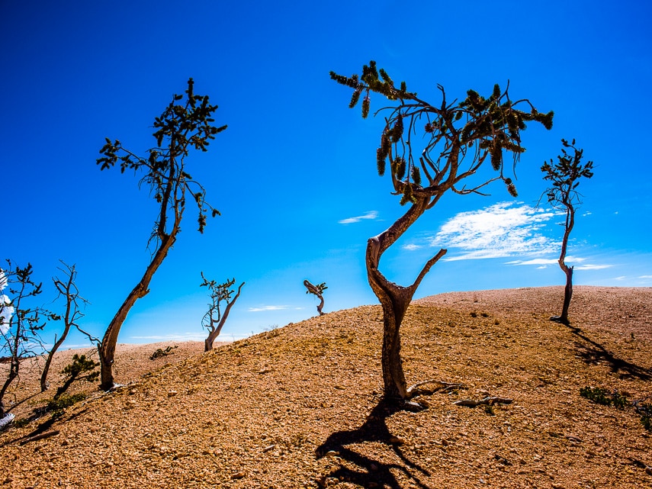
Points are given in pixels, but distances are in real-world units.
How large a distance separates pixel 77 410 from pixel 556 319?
19545 millimetres

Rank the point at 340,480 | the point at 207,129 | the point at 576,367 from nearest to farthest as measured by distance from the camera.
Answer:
the point at 340,480 < the point at 576,367 < the point at 207,129

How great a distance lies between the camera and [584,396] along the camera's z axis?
30.1 feet

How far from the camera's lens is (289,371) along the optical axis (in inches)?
392

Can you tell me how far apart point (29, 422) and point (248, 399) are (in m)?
6.85

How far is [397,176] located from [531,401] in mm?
6519

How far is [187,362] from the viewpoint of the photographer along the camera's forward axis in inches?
479

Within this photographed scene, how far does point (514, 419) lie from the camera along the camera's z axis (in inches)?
299

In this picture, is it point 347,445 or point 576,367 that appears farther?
point 576,367

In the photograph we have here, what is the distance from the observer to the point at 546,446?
6701mm

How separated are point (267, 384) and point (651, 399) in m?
10.6

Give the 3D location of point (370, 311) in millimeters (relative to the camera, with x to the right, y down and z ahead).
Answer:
(2189, 3270, 16797)

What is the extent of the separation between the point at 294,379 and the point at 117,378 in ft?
42.9

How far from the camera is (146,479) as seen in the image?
5611 millimetres

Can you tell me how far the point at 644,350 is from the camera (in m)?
13.6

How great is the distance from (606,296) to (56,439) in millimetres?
26724

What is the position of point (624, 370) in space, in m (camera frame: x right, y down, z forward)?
(9.97, 4.20, 11.49)

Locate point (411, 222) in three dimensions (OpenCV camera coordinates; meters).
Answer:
(2.22, -0.57, 9.00)

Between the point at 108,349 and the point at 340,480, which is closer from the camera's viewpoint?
the point at 340,480

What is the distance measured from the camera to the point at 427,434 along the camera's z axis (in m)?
6.77

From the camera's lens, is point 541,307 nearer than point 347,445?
No

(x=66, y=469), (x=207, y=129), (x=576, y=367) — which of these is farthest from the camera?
(x=207, y=129)

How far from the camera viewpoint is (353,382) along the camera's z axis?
917cm
